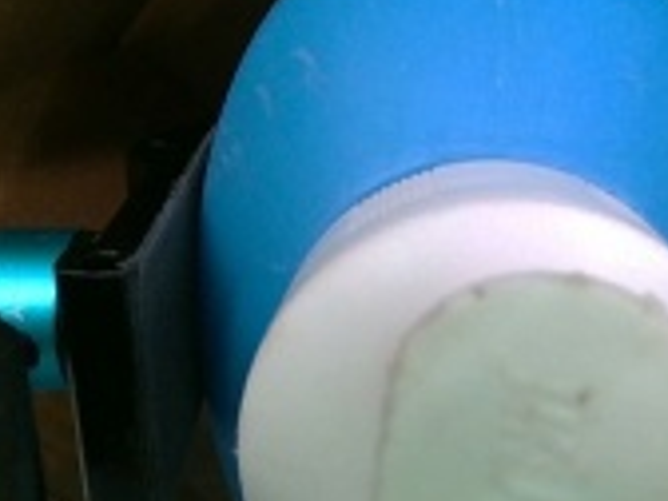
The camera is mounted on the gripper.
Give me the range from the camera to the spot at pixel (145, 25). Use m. Close to 0.234 metres.
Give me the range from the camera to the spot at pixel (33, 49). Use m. Close to 0.165 metres.
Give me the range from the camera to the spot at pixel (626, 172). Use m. Close to 0.080 metres.
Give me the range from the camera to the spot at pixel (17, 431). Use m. Close to 0.064 metres.
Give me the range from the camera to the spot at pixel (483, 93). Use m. Close to 0.080 metres.
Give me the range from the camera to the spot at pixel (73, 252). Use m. Close to 0.082 metres.
